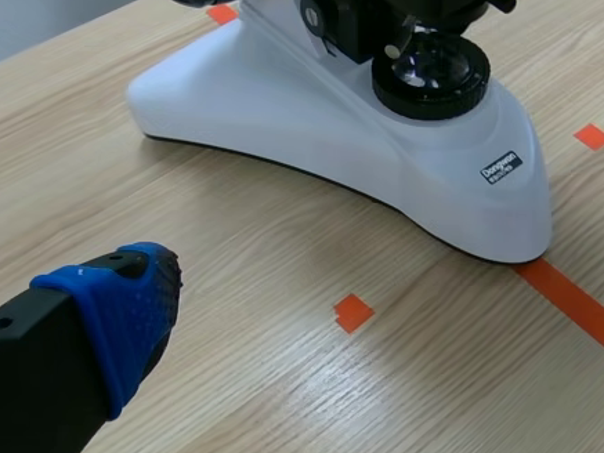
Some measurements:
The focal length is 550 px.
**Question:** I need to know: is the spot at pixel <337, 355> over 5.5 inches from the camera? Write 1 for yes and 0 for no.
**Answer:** 1

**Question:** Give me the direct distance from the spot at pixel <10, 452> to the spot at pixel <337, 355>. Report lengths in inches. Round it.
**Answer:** ~9 inches.

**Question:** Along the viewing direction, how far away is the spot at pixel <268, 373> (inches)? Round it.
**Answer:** ~12 inches.

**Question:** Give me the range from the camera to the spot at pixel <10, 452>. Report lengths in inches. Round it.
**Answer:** ~3 inches.

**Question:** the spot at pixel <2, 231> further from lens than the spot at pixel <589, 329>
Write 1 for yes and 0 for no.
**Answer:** 1

